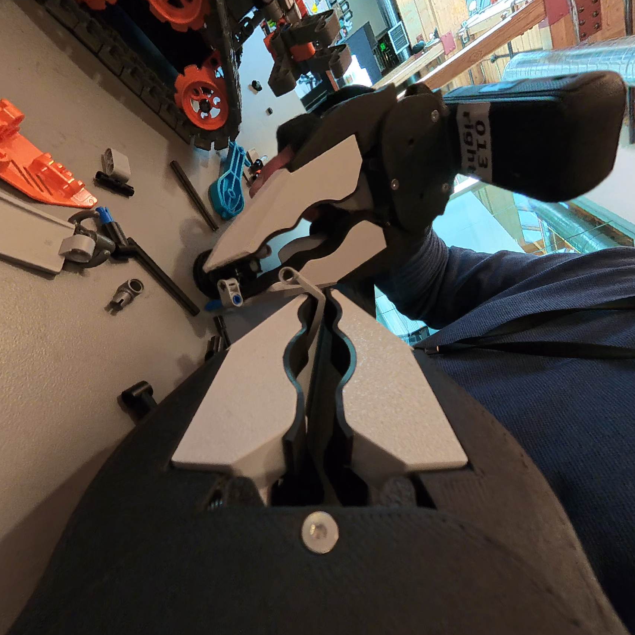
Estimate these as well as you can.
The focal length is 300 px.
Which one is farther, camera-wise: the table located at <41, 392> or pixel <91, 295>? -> Pixel <91, 295>.
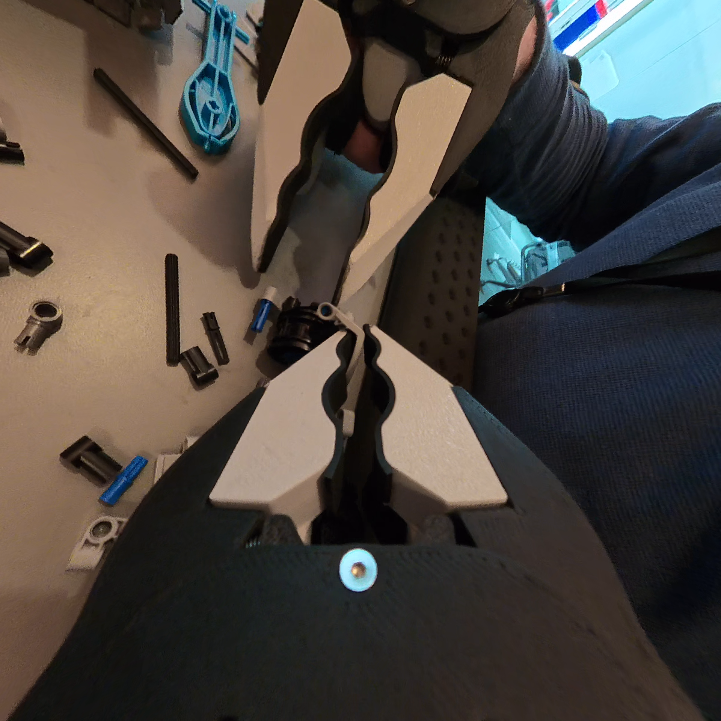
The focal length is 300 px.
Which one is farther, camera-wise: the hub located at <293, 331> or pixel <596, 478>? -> Pixel <596, 478>.
